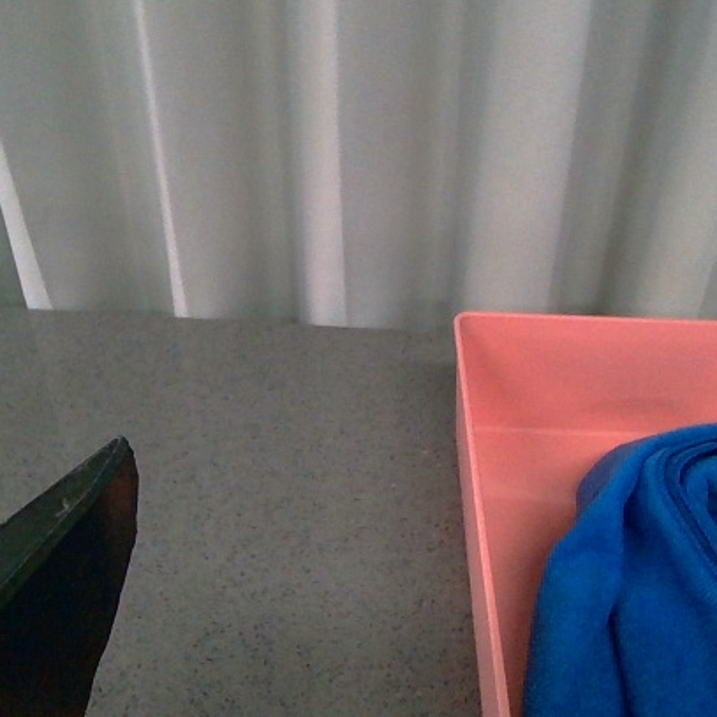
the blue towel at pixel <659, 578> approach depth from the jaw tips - 178 mm
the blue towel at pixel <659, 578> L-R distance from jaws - 154 mm to the right
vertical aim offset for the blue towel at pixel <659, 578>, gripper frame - 250 mm down
